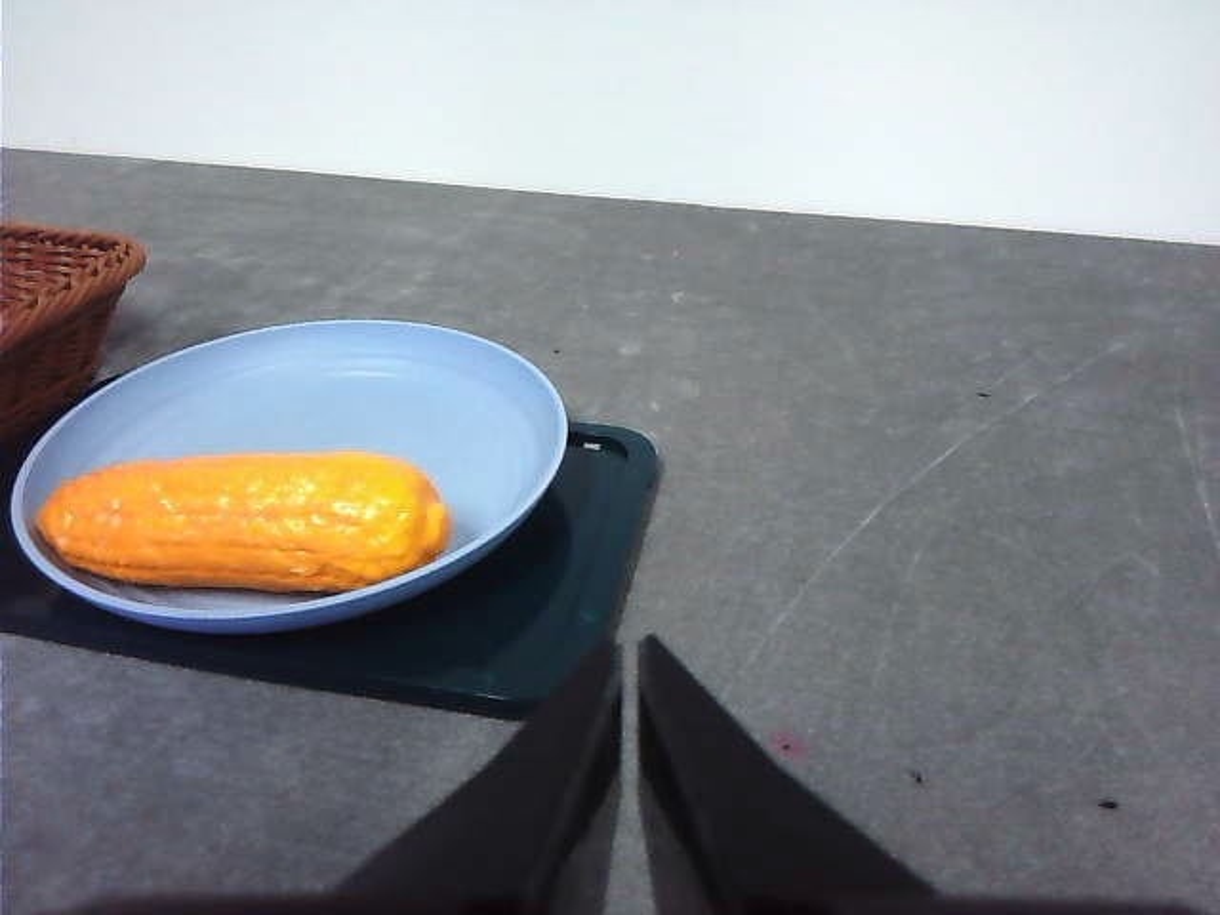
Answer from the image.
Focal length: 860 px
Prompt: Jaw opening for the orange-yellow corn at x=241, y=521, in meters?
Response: roughly 0.045m

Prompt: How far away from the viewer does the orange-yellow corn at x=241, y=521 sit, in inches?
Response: roughly 10.9in

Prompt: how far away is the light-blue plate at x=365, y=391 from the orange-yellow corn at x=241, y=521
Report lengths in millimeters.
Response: roughly 142mm

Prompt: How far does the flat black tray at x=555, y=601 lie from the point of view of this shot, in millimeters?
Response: roughly 304mm

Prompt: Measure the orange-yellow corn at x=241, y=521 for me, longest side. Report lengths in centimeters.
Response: roughly 13.8cm

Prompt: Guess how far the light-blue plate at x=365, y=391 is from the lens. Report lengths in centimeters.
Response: roughly 41.0cm

